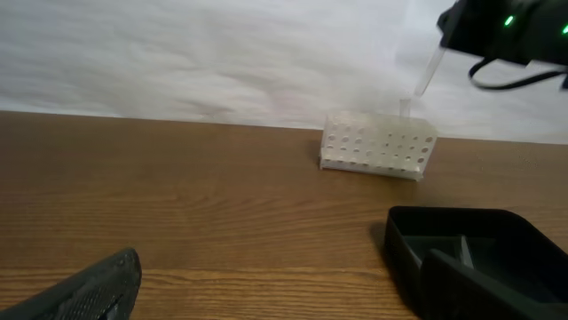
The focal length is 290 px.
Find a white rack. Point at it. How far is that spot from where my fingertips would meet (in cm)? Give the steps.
Where the fingertips would meet: at (278, 267), depth ~ 9.6 cm
White rack: at (376, 145), depth ~ 48.4 cm
Ahead = object depth - fingertip depth = 48.4 - 9.6 = 38.8 cm
Right of the fingertips ~ 16.6 cm
Down from the fingertips ~ -6.2 cm
Total distance = sqrt(ahead**2 + right**2 + down**2) = sqrt(38.8**2 + 16.6**2 + (-6.2)**2) = 42.7 cm
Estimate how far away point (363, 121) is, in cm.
47.5
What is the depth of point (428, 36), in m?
0.57
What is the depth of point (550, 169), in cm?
59.2
